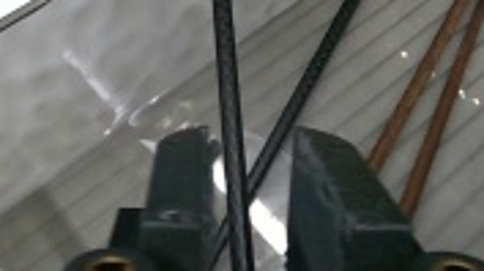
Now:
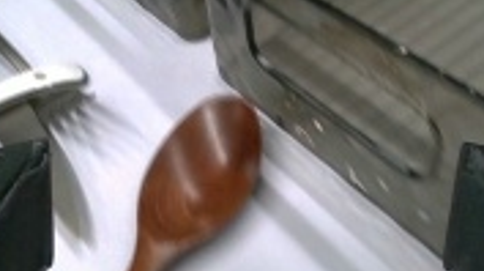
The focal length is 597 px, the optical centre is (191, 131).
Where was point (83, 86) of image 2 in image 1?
out of view
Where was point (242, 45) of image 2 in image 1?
out of view
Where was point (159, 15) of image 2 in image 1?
out of view
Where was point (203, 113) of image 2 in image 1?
out of view
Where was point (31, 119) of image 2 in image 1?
out of view
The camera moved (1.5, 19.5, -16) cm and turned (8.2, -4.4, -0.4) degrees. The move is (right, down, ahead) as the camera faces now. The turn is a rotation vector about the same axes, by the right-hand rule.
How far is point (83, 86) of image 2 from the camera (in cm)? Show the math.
Same point in image 1: out of view, so can't triangulate
Depth by eye ≈ 28.0 cm
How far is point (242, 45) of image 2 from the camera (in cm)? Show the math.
Same point in image 1: out of view, so can't triangulate
Depth by eye ≈ 22.8 cm
